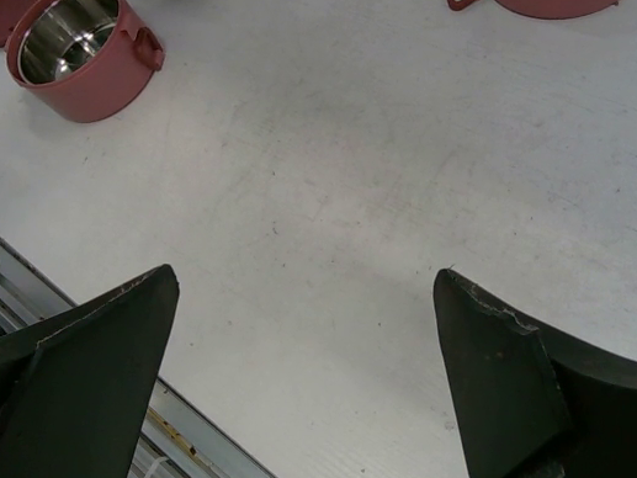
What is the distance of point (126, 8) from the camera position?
1.613ft

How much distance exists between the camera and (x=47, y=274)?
0.481 m

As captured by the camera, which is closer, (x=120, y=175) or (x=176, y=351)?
(x=176, y=351)

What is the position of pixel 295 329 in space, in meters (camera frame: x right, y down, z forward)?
(-0.019, 0.073, 0.390)

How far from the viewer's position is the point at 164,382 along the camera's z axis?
407mm

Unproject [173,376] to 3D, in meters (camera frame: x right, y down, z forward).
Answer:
(-0.121, 0.115, 0.406)

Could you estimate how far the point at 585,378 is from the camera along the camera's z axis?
0.067 m

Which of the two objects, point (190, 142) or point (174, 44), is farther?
point (174, 44)

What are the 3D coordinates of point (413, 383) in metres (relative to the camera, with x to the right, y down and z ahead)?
(0.069, 0.105, 0.351)

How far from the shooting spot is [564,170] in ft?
1.220

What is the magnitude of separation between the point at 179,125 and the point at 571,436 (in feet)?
1.611

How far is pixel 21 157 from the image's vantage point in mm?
552

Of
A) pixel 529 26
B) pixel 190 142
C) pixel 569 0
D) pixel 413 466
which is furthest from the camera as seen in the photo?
pixel 190 142

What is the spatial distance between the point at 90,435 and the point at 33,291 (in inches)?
18.10

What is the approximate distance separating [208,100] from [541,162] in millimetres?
327

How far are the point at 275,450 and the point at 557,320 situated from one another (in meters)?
0.225

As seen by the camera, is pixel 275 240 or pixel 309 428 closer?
pixel 309 428

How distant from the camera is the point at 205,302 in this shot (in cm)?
42.1

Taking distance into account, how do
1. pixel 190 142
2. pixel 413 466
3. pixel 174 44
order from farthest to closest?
pixel 174 44 > pixel 190 142 > pixel 413 466

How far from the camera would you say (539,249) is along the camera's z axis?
357 mm

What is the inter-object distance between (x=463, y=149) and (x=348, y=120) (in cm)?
11.0

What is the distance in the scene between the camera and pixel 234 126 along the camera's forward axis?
47.9 centimetres

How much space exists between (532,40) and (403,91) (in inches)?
4.80
